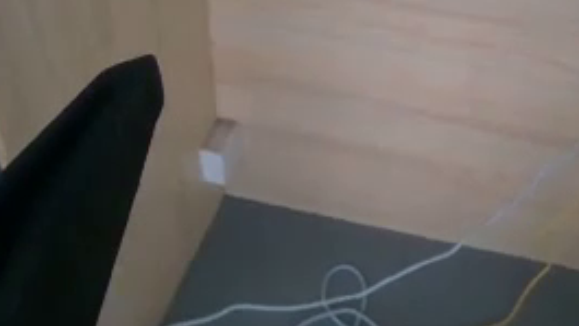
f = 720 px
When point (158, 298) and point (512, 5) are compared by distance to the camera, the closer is point (512, 5).
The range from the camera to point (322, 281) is 131.4 cm.
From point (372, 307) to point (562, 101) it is 48.9 cm.
